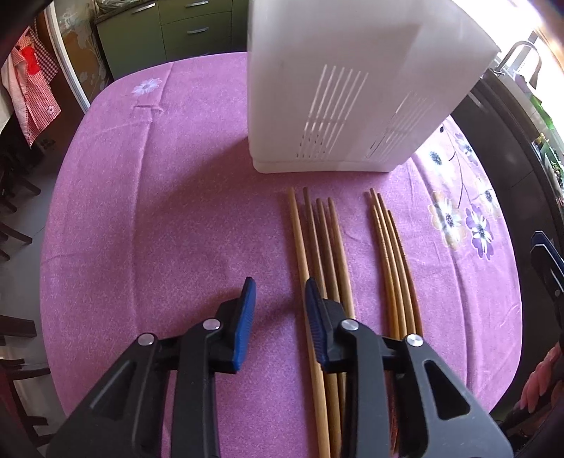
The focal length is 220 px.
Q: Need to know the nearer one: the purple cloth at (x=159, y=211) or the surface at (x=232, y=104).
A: the purple cloth at (x=159, y=211)
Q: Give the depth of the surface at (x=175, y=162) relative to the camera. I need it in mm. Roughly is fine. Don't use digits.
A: one hundred fifty-seven millimetres
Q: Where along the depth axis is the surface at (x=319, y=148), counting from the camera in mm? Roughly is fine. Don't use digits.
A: one hundred thirty-six millimetres
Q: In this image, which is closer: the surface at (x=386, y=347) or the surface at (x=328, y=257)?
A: the surface at (x=386, y=347)
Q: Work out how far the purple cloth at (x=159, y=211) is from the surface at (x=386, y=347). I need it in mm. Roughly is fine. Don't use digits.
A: one hundred sixty-one millimetres
